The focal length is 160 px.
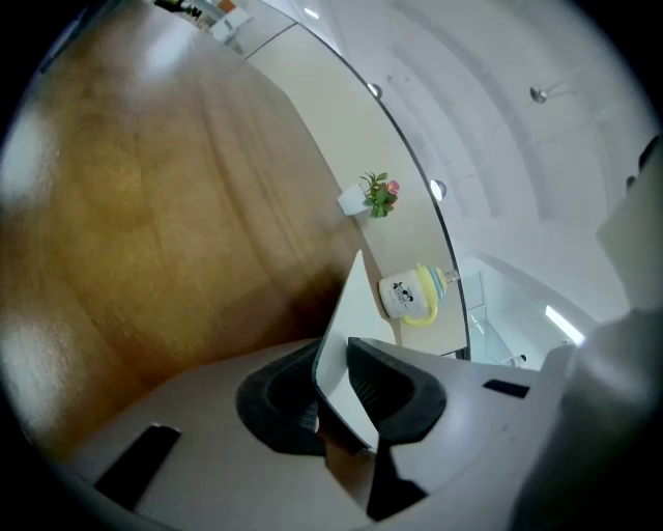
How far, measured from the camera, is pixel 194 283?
6.2 centimetres

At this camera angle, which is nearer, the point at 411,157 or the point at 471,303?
the point at 411,157

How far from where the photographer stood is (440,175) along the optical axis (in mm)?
3749

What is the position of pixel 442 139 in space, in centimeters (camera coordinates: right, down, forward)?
(269.9, -312.5, 282.8)

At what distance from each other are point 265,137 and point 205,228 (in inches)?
7.26

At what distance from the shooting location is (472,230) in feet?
9.325

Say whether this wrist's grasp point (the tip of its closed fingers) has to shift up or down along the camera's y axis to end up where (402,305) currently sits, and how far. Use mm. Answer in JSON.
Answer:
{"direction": "down", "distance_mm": 53}

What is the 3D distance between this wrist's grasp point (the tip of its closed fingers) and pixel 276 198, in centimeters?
14.6

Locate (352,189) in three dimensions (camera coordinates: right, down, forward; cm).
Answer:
(4.2, -18.0, 35.4)

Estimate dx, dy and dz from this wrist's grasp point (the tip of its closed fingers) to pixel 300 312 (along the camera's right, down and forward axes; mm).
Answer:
(-37, -13, 14)

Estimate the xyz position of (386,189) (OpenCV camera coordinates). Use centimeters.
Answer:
(12.2, -17.7, 34.1)

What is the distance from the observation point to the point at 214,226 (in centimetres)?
8.1

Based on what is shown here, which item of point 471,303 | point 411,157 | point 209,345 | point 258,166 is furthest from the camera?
point 471,303

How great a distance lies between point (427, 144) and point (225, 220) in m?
5.525

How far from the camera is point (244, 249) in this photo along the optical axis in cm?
9.8

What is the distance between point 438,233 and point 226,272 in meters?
0.554

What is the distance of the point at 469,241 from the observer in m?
2.678

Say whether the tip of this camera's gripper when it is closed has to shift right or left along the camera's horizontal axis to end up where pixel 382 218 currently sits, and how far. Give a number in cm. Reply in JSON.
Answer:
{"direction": "right", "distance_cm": 14.6}

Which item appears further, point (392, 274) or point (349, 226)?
point (392, 274)

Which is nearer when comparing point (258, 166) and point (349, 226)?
point (258, 166)

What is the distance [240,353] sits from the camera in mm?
70

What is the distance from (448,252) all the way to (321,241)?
46.6cm

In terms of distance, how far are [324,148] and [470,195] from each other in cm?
452.6

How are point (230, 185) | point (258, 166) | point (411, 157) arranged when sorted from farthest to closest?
point (411, 157), point (258, 166), point (230, 185)

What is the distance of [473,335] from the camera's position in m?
2.617

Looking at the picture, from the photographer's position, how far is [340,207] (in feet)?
1.241

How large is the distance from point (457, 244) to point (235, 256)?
13.307 feet
